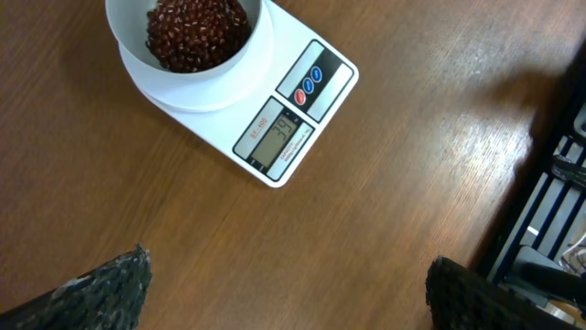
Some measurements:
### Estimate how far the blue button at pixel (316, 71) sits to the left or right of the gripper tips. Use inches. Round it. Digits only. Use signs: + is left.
-1

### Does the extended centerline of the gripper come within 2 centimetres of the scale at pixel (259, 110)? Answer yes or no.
No.

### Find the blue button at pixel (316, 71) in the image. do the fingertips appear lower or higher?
Lower.

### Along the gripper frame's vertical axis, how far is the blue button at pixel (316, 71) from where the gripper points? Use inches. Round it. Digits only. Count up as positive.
1

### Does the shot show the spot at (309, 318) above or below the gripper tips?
Below.

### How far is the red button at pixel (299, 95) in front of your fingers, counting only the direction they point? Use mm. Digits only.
231

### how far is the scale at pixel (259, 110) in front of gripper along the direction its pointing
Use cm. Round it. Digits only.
22

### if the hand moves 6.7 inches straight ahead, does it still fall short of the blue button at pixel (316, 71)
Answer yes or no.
Yes.

